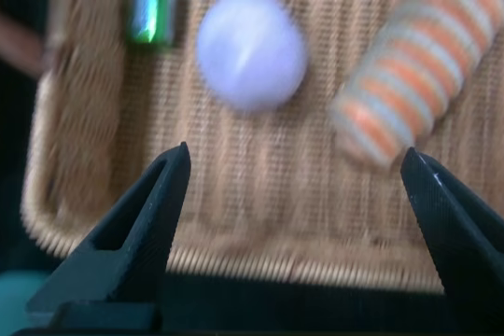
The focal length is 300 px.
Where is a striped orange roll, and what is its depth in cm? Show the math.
Position in the image: (415, 78)
Edge pixels: (374, 40), (456, 95)
Size in the image = √((456 − 374)² + (95 − 40)²) = 99 px
Actual size ≈ 6.4 cm
Depth = focal length × actual size / size in the image = 300 × 6.4 / 99 = 19.4 cm
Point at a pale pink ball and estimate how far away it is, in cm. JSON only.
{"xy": [250, 53], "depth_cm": 17.3}
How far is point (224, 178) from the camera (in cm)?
21.5
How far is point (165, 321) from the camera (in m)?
0.21
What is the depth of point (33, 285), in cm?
20.3
